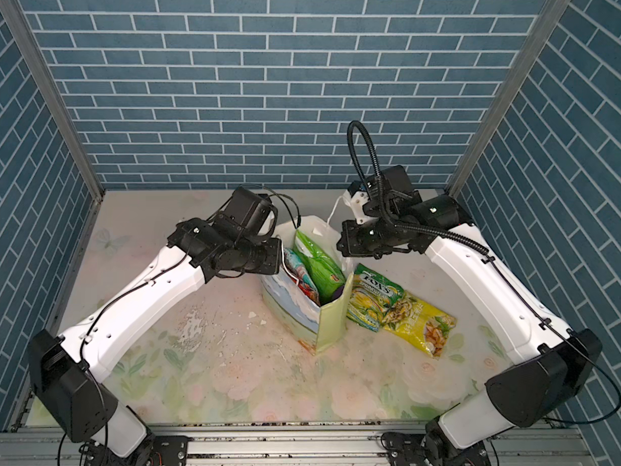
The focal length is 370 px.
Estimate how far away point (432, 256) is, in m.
0.535
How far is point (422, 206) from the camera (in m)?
0.541
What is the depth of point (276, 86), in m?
0.978
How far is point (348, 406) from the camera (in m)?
0.818
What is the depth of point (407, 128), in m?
1.084
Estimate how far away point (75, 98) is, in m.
1.004
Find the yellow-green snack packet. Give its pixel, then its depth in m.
(409, 317), 0.912 m
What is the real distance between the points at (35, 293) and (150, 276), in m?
0.636
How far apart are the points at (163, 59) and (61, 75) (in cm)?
27.2
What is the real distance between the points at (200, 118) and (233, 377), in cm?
69.3
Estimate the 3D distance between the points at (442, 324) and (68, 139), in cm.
113.0
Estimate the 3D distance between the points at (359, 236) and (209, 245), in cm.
30.7
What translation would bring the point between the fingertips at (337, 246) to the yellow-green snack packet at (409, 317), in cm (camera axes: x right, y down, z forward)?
20.1, 18.2, 12.4
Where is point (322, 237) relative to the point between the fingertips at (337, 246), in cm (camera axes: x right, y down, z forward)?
-2.4, -1.7, 5.5
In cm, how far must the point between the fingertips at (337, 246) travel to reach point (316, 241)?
8.5
